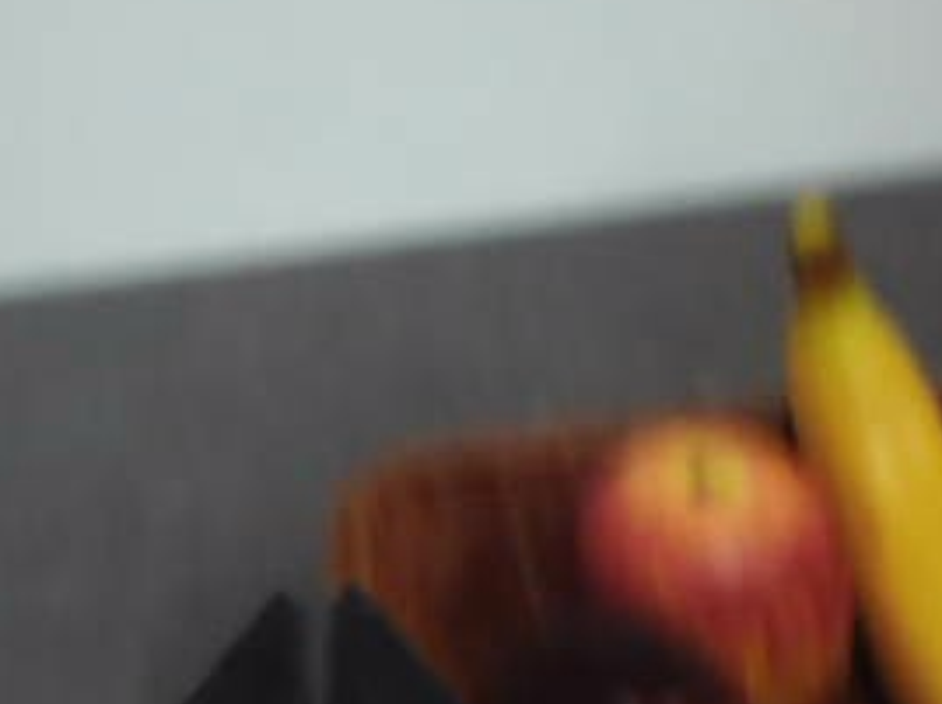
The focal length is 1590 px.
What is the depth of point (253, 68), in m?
0.72
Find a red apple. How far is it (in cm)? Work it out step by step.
Position in the image: (709, 534)
Opposite edges: (610, 460), (848, 639)
Span in pixels = sqrt((848 - 610)^2 + (639 - 460)^2) = 298 px
Physical span: about 7.0 cm
Depth = focal length * physical span / span in pixels = 1590 * 7.0 / 298 = 37.3 cm
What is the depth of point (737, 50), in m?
0.73
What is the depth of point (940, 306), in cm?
63.1
